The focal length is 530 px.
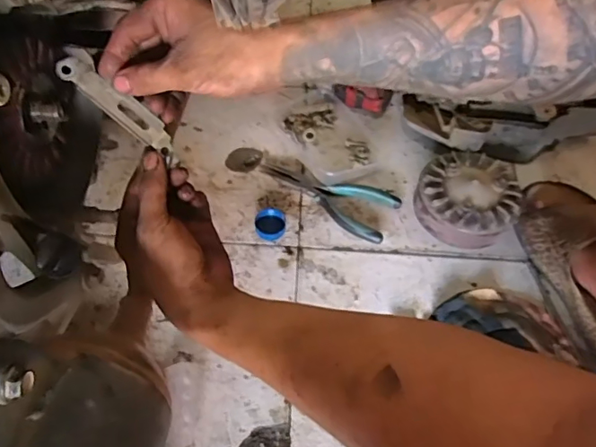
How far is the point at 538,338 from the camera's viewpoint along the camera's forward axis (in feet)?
2.05

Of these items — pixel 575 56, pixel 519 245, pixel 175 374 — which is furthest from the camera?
pixel 519 245

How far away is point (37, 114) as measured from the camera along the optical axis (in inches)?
14.75

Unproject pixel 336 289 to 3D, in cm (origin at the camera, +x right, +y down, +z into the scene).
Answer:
(4.6, 8.1, 65.3)

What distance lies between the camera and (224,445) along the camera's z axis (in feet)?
1.81

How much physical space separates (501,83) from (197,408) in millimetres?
431

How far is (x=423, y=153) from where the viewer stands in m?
0.80

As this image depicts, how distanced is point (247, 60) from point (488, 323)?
0.44 meters

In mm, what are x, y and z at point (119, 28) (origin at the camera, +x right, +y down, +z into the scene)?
(-128, -140, 375)

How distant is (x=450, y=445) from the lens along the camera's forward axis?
22.3 centimetres

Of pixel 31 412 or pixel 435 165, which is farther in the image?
pixel 435 165

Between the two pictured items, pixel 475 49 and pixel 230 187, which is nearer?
pixel 475 49

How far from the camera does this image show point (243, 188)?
73.9 centimetres

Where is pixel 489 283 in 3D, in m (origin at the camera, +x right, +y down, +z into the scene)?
(0.236, 0.074, 0.671)

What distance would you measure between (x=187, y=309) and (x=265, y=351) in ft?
0.25

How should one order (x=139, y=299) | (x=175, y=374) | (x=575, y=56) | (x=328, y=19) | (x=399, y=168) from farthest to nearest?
1. (x=399, y=168)
2. (x=175, y=374)
3. (x=139, y=299)
4. (x=328, y=19)
5. (x=575, y=56)

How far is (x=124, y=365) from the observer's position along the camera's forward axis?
0.995 ft

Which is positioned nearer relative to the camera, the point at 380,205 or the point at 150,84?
the point at 150,84

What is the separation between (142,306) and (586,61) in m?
0.34

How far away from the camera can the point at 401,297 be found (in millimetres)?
654

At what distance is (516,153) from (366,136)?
0.687 ft

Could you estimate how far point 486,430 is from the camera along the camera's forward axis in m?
0.22

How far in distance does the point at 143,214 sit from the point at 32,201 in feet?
0.34
